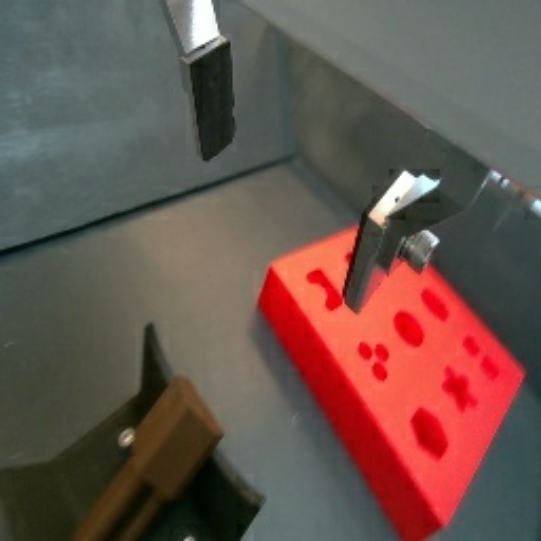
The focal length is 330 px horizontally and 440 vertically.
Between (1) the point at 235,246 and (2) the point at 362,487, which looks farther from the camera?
(1) the point at 235,246

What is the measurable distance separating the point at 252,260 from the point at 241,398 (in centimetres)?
15.0

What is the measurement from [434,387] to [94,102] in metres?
0.433

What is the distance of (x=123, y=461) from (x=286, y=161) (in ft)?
1.515

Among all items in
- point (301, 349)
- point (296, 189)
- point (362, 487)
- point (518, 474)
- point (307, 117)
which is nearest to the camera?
point (362, 487)

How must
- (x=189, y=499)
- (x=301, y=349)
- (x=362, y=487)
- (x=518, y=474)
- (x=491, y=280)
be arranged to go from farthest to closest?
(x=491, y=280)
(x=518, y=474)
(x=301, y=349)
(x=362, y=487)
(x=189, y=499)

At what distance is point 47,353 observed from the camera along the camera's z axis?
27.7 cm

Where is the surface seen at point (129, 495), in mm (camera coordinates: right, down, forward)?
(-77, 97, 188)

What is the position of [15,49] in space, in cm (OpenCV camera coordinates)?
(-24.5, -16.3, 32.3)

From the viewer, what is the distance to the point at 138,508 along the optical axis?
0.196m

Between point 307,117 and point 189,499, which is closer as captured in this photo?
point 189,499

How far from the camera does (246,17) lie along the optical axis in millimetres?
540

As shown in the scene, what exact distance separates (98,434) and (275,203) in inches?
13.64

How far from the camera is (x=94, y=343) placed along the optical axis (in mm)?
295

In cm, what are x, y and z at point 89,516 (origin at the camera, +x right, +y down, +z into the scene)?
(-10.5, 11.1, 19.5)

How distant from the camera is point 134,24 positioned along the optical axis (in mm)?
409

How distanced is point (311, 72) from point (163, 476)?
21.54 inches

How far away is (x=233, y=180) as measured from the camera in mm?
510

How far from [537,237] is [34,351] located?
22.92 inches

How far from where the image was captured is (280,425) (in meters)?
0.310

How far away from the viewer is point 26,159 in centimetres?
32.4

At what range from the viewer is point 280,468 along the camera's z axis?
28.7cm

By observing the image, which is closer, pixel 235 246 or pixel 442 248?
pixel 235 246
